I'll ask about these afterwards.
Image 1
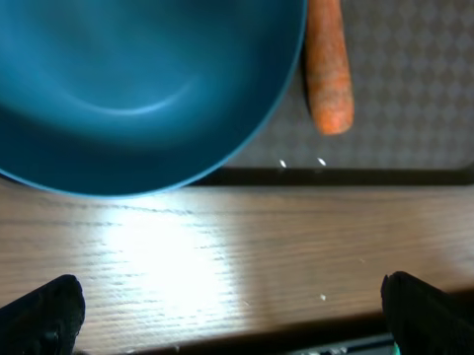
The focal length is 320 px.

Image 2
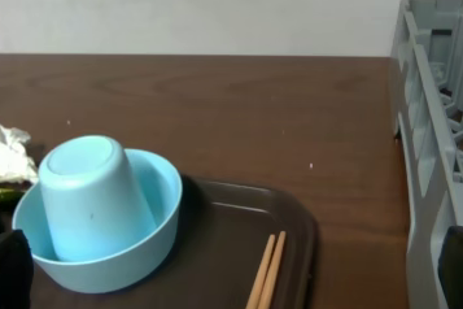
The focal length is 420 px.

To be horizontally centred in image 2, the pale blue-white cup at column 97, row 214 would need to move right.
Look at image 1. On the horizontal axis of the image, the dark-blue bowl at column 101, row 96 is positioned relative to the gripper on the left.
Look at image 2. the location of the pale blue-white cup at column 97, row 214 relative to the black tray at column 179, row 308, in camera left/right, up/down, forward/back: 5.0 cm left, 6.4 cm up and 1.0 cm back
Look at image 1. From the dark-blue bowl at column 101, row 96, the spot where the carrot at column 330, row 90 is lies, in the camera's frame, 14.5 cm right, 0.4 cm up and 0.1 cm forward.
